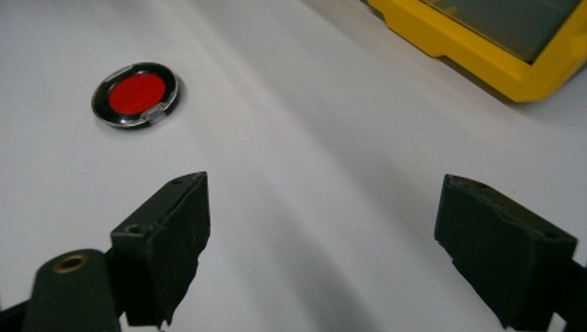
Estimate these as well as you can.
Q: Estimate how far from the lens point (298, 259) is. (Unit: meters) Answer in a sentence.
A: The distance between the lens and point (298, 259) is 0.160 meters.
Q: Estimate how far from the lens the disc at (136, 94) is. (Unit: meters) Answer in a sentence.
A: The distance between the lens and the disc at (136, 94) is 0.219 meters.
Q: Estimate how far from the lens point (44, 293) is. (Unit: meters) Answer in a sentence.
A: The distance between the lens and point (44, 293) is 0.051 meters.
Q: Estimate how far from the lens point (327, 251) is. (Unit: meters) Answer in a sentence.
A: The distance between the lens and point (327, 251) is 0.161 meters.
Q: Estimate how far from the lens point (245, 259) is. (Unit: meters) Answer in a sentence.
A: The distance between the lens and point (245, 259) is 0.162 meters.
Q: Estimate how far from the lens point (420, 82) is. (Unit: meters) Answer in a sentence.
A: The distance between the lens and point (420, 82) is 0.217 meters.
